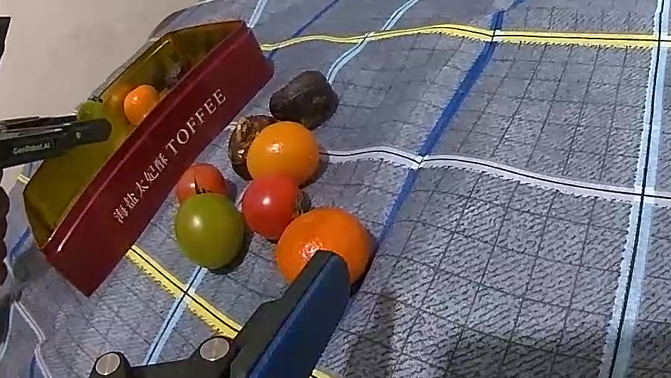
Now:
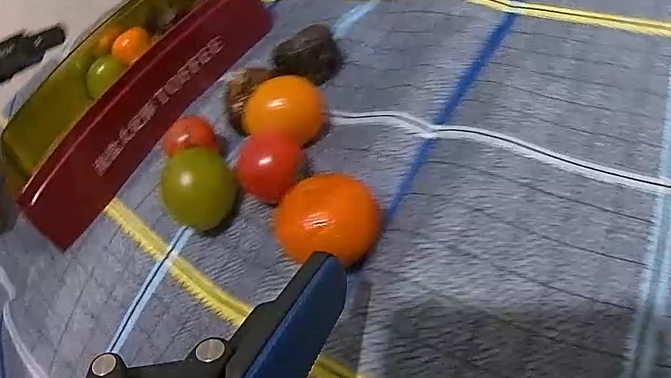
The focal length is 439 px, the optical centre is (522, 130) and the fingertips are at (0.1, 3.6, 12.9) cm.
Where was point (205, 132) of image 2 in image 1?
[214, 178]
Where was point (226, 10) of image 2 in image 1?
[228, 60]
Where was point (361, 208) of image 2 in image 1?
[354, 237]
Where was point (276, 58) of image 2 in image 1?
[273, 105]
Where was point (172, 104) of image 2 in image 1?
[182, 155]
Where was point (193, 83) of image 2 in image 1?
[201, 133]
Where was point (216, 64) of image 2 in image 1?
[221, 114]
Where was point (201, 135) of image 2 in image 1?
[211, 180]
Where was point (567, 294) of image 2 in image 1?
[543, 304]
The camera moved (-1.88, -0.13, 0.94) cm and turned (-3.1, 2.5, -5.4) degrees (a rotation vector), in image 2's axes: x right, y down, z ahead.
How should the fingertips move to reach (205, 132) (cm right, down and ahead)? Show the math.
Same point in image 1: (214, 178)
Lens distortion: too large to triangulate
Depth by eye ~ 17.3 cm
Right of the camera ~ -15.5 cm
Down from the camera ~ 0.1 cm
Offset = (right, down, depth) - fingertips = (-15.5, 0.1, 17.3) - (0.1, 3.6, 12.9) = (-15.6, -3.5, 4.4) cm
Between the fingers? no
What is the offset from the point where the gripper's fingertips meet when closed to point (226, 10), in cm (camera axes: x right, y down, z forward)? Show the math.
Same point in image 1: (228, 60)
Lens distortion: too large to triangulate
Depth by eye ~ 23.8 cm
Right of the camera ~ -20.0 cm
Down from the camera ~ -8.1 cm
Offset = (right, down, depth) - fingertips = (-20.0, -8.1, 23.8) - (0.1, 3.6, 12.9) = (-20.1, -11.7, 10.9) cm
Between the fingers? no
